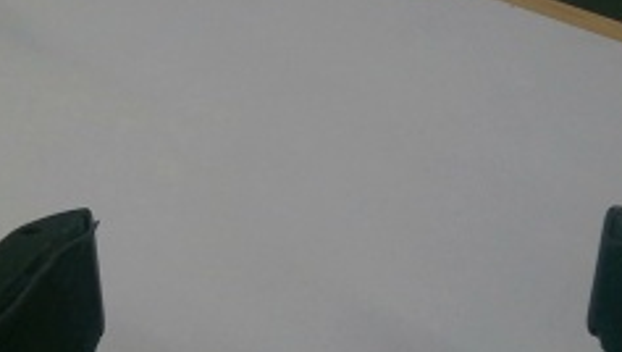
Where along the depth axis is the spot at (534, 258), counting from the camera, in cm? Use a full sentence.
The depth at the spot at (534, 258) is 21.1 centimetres.
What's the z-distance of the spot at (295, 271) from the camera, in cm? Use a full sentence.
The spot at (295, 271) lies at roughly 18.9 centimetres from the camera.
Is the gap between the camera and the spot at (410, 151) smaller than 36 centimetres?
Yes
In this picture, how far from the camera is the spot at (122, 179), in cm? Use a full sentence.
From where the picture was taken, the spot at (122, 179) is about 20.9 centimetres away.
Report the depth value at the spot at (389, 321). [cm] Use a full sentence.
The distance between the lens and the spot at (389, 321) is 17.9 centimetres.
